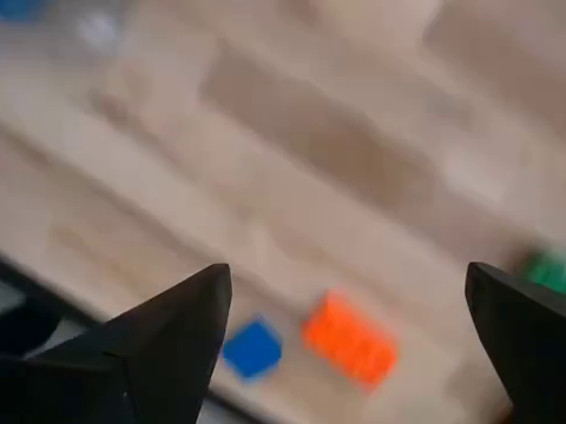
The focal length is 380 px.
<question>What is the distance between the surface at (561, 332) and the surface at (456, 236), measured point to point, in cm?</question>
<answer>The distance is about 19.4 cm.</answer>
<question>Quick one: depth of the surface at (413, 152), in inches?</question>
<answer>Approximately 9.5 in.</answer>
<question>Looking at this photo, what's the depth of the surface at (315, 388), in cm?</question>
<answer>Maybe 29.0 cm.</answer>
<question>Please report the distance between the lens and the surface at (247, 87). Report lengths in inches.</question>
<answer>It's 9.9 in away.</answer>
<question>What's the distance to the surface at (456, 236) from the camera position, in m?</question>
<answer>Close to 0.248 m.</answer>
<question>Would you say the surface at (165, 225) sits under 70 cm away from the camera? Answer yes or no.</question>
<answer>yes</answer>
